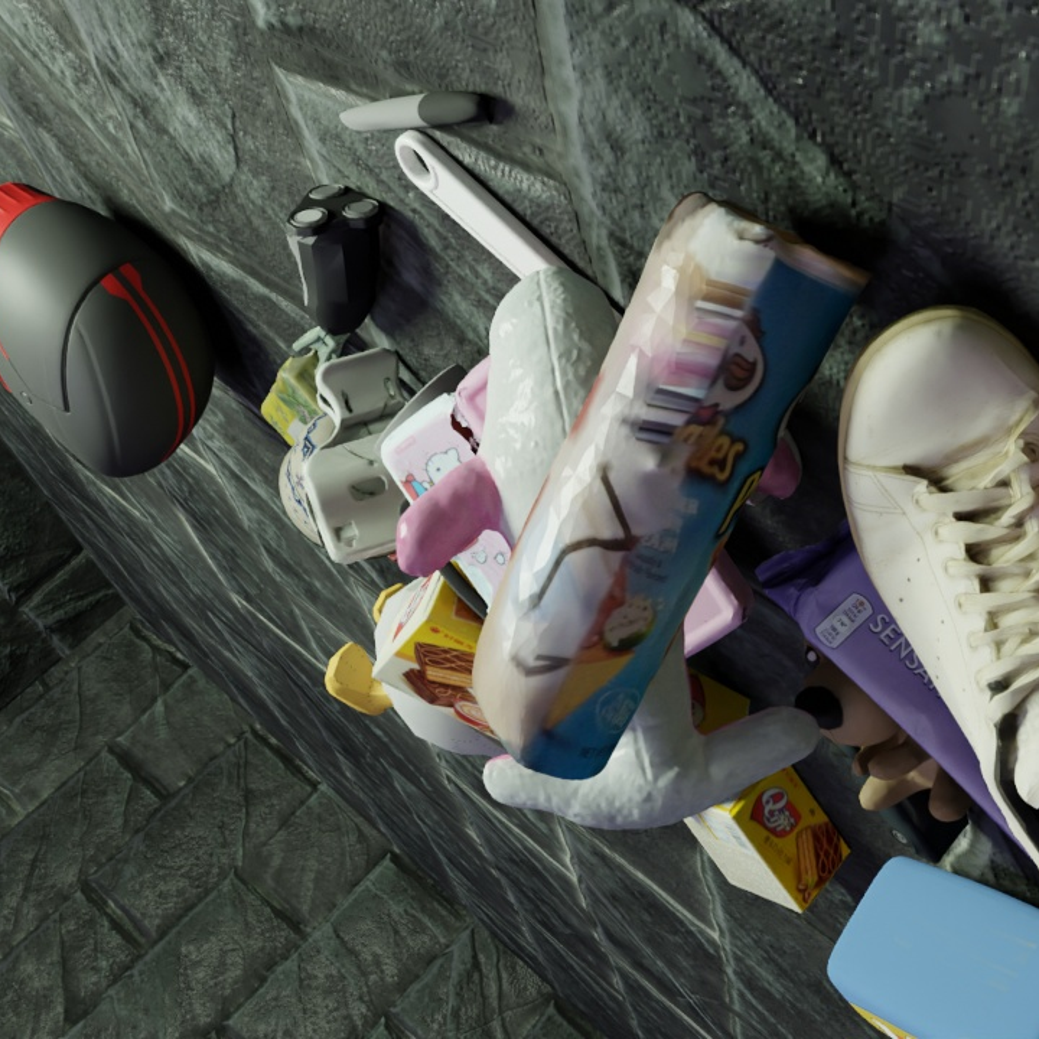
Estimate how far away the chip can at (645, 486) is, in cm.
52.1
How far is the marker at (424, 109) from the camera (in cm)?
66.2
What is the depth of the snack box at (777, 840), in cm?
95.0
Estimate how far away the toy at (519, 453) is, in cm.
63.8
